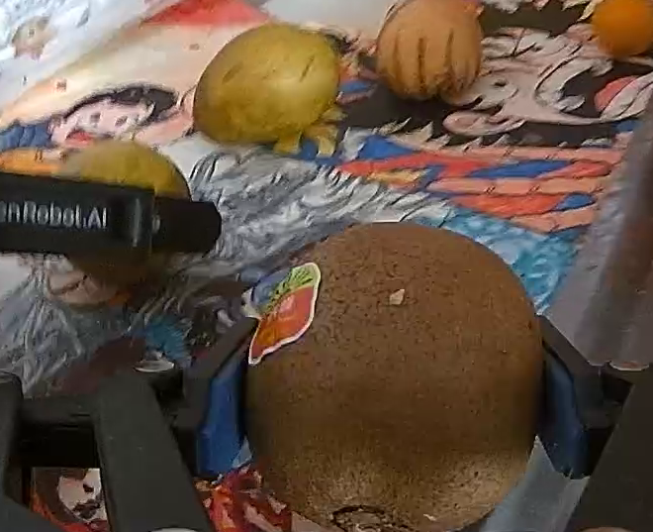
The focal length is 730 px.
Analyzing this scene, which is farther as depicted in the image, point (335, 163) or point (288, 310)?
point (335, 163)

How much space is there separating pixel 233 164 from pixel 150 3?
0.194 meters

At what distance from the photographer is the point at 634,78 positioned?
0.326m

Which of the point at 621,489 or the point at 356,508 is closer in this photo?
the point at 621,489

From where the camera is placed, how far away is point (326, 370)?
0.107 m

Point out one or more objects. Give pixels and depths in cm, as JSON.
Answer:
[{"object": "kiwi", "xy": [394, 380], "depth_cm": 10.4}]

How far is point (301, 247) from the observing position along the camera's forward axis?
10.52 inches

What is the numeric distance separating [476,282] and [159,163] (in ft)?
0.545

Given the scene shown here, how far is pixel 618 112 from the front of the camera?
0.305 meters

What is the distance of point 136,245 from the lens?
0.186 m

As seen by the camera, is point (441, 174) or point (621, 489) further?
point (441, 174)

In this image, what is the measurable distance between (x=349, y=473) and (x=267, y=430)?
1.5 centimetres

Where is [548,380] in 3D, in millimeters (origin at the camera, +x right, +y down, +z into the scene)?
(34, 19, 111)

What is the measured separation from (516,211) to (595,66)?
131 mm

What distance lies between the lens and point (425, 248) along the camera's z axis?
118mm

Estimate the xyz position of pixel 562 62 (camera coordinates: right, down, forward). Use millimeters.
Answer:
(120, -102, 354)

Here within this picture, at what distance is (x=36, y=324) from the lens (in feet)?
0.841

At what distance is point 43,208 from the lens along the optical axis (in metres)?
0.167
